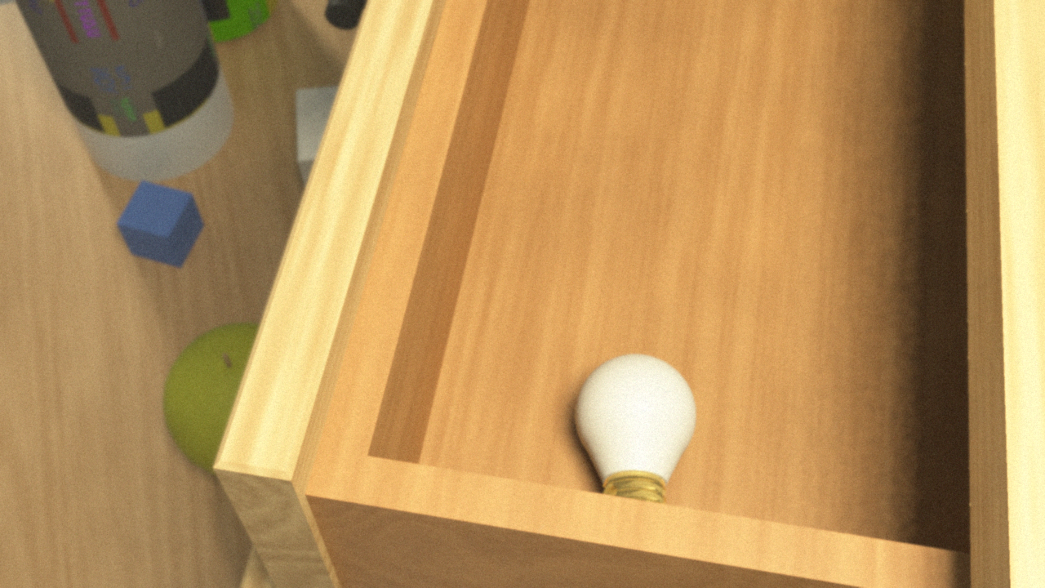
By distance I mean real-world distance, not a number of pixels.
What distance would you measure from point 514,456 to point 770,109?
0.108 metres

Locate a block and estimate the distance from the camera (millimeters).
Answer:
[161,224], 662 millimeters

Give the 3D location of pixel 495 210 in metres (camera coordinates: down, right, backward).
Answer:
(-0.019, -0.006, -0.282)

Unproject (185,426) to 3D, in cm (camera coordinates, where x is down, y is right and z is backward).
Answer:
(6.1, -15.4, -57.2)

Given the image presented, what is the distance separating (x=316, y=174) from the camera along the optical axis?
213mm

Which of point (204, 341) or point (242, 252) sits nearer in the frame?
point (204, 341)

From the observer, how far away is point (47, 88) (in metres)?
0.751

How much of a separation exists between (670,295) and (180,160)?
0.496 metres

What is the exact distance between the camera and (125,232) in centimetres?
66.7

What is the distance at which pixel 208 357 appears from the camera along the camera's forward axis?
22.68 inches

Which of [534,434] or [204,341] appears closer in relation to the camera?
[534,434]

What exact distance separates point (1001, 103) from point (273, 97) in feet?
1.966

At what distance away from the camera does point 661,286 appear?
0.891 ft

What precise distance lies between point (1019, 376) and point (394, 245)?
0.104 meters

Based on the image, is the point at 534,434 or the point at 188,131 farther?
the point at 188,131

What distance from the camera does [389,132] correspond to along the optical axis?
0.219 metres

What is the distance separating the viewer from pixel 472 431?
254 mm

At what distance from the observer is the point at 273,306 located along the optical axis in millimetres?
200
